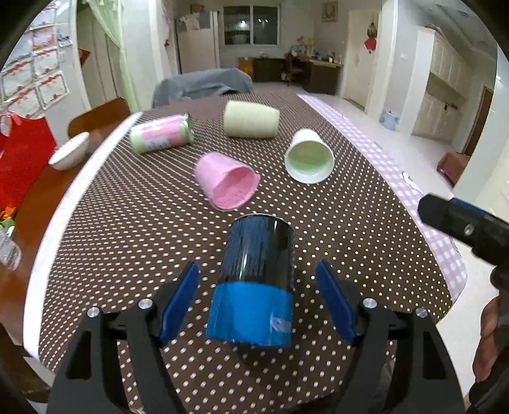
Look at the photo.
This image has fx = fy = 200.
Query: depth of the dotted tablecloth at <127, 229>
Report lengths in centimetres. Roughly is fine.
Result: 24 cm
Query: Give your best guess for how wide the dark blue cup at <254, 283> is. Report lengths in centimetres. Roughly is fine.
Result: 5 cm
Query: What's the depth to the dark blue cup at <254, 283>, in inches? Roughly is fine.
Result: 5 in
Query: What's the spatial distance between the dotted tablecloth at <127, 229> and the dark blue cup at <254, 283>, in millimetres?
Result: 217 mm
